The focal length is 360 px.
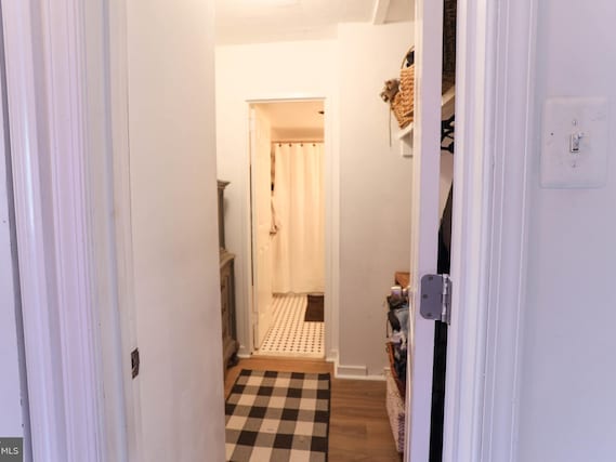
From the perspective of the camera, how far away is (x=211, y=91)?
4.66ft

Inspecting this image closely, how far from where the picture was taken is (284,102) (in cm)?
277

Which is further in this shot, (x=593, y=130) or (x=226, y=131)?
(x=226, y=131)

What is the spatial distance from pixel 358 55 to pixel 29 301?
241cm

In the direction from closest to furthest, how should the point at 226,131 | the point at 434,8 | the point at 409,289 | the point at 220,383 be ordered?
the point at 434,8 → the point at 409,289 → the point at 220,383 → the point at 226,131

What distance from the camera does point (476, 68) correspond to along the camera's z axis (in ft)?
1.94

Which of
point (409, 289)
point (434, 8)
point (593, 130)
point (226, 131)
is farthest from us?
point (226, 131)

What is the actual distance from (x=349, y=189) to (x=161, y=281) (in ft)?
5.81

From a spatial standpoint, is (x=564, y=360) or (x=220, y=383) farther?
(x=220, y=383)

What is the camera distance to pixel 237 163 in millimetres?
2844

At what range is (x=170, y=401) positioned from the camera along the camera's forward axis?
1027mm

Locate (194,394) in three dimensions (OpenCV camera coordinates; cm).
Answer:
(-39, 55, 121)

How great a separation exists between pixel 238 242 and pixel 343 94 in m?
1.37

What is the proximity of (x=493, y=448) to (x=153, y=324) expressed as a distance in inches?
30.7

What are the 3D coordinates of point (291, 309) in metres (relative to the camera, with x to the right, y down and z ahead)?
(-0.19, 0.92, 4.19)

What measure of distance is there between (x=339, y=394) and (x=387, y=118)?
190 centimetres

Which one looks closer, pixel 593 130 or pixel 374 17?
pixel 593 130

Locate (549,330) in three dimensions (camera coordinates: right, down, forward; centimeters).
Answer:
(38, 16, 59)

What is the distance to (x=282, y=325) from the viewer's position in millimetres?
3713

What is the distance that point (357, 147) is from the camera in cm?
251

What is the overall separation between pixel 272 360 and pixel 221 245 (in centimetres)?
103

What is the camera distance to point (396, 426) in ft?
6.16

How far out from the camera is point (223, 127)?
2814 millimetres
